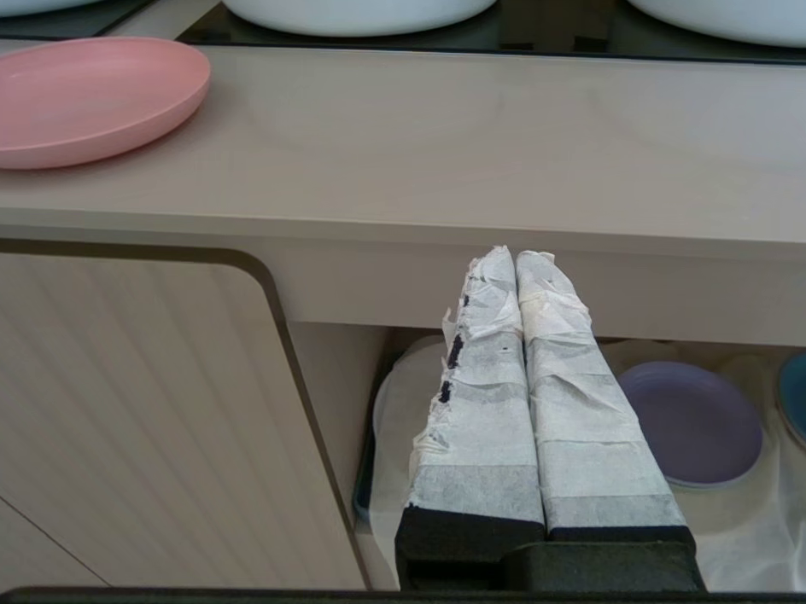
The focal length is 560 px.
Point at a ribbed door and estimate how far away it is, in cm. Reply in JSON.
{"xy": [108, 415], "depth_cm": 49.2}
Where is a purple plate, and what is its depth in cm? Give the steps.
Pixel: (694, 422)
Opposite edges: (671, 361), (728, 480)
Size in the image = sqrt((728 - 671)**2 + (480 - 361)**2) = 132 px
Physical size ~ 17.3 cm
Depth = focal length * physical size / size in the image = 560 * 17.3 / 132 = 73.4 cm
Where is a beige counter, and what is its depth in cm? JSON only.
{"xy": [570, 161], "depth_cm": 39.2}
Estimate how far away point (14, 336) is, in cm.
42.3
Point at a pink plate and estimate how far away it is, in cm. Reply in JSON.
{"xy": [61, 98], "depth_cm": 44.7}
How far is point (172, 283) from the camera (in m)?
0.374
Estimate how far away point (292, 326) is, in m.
0.429
